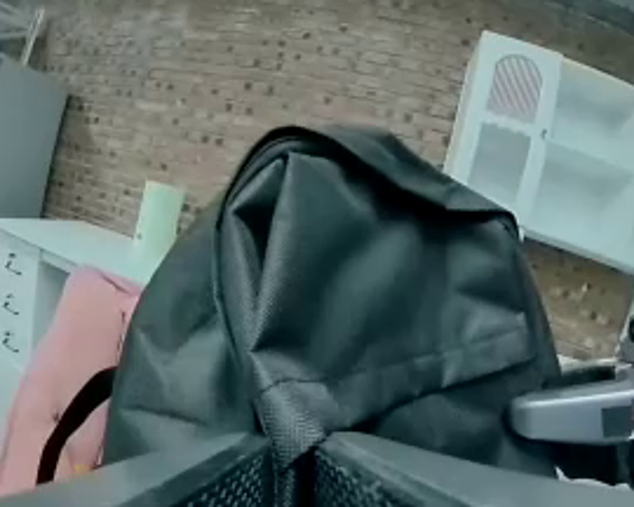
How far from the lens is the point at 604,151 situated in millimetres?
1188

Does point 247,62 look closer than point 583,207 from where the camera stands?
No

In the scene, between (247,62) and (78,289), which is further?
(247,62)

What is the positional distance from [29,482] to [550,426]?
637 millimetres

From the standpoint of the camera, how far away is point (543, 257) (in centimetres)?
139.0

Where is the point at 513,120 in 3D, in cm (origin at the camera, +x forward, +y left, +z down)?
(110.2, -67.7, -45.6)

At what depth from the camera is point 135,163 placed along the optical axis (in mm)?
1705

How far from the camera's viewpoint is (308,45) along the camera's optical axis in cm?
151.9

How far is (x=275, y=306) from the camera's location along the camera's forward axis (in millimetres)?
122

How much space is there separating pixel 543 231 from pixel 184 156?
1597 mm

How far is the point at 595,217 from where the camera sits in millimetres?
1206

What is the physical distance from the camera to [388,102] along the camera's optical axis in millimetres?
1480

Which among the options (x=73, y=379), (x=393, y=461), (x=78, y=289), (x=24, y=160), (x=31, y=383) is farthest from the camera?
(x=24, y=160)

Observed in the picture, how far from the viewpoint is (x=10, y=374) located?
1.31 meters

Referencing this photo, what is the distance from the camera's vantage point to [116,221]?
5.724 feet

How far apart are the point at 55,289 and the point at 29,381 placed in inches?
40.25

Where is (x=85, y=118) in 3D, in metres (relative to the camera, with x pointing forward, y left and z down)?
(1.750, 1.335, -0.796)

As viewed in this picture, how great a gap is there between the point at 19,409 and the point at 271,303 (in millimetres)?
605

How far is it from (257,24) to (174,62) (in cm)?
47.2

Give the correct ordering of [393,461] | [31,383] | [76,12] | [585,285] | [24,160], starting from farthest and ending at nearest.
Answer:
[76,12]
[24,160]
[585,285]
[31,383]
[393,461]

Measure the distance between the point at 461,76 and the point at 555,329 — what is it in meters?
1.19

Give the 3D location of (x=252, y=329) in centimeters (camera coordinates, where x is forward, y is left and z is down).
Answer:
(11.9, 2.2, 2.6)
